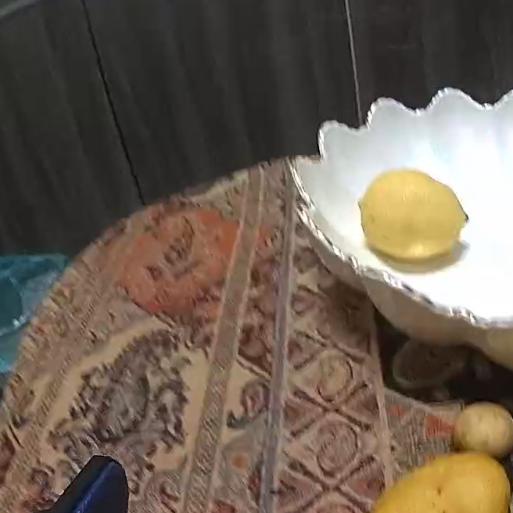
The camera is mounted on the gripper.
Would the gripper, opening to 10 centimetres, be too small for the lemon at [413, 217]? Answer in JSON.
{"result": false}
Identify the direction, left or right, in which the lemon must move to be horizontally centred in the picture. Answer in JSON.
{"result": "left"}
